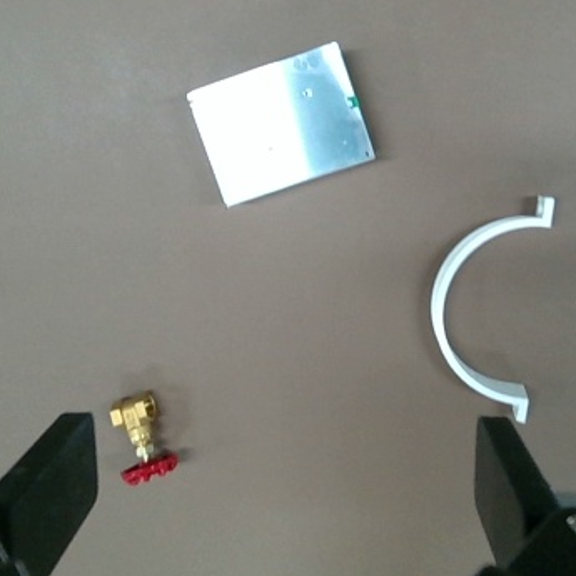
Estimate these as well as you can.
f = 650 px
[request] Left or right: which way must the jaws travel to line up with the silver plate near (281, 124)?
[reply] left
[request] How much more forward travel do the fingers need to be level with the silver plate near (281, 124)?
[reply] 37.3 cm
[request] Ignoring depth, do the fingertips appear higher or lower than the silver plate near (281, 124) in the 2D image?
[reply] lower
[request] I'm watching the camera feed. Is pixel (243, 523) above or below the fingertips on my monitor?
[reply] below
